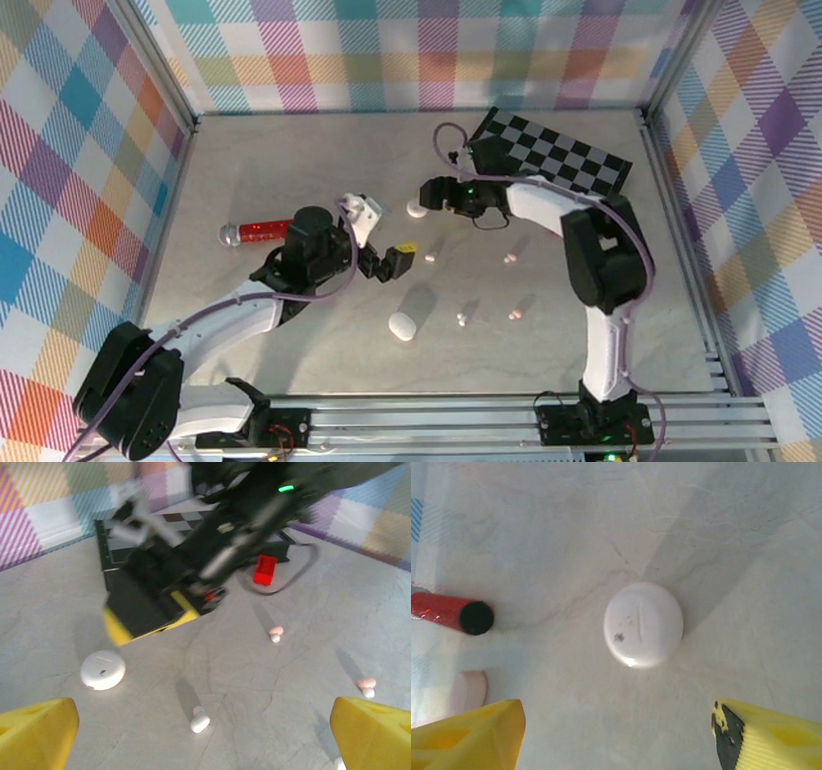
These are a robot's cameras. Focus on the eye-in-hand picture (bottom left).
Operator: What is the longest measurement of the white earbud seen at [200, 722]? Use a full sentence.
Robot: Physically, the white earbud seen at [200, 722] is about 2.6 cm in length.
Operator: Does the white earbud seen at [200, 722] fit in 4 cm of space side to side? (Y/N)
Robot: Y.
